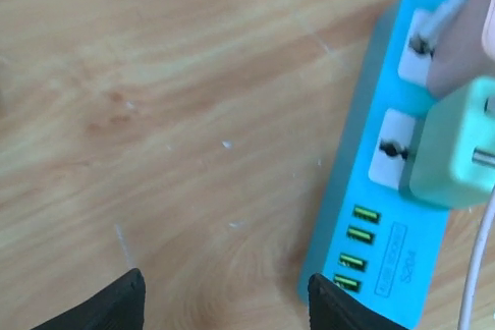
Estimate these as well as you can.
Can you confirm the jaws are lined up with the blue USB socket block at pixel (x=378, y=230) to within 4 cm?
No.
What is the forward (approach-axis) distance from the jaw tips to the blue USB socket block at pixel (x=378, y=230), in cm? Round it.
The forward distance from the fingertips along the tool axis to the blue USB socket block at pixel (x=378, y=230) is 4 cm.
